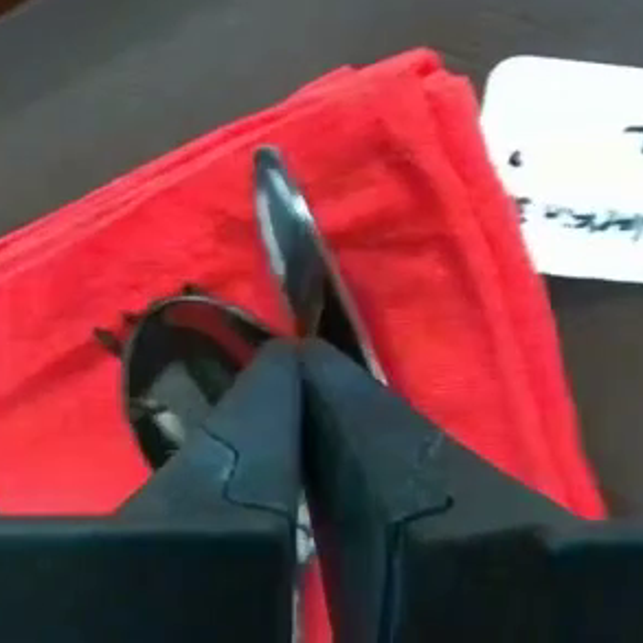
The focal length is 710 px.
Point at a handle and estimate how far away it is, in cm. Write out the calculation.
Location: (299, 319)
Endpoints: (275, 278), (330, 255)
Apparent size = √((330 − 275)² + (278 − 255)²) = 60 px
Real size ≈ 1.0 cm
Distance = focal length × real size / apparent size = 710 × 1.0 / 60 = 11.8 cm
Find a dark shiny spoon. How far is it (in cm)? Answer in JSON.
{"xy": [279, 229], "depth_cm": 12.2}
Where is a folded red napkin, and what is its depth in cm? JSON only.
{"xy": [38, 312], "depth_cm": 13.8}
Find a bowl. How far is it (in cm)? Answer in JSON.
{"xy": [172, 356], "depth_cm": 13.2}
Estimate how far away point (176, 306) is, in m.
0.130
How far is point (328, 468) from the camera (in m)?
0.082
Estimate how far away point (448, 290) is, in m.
0.119
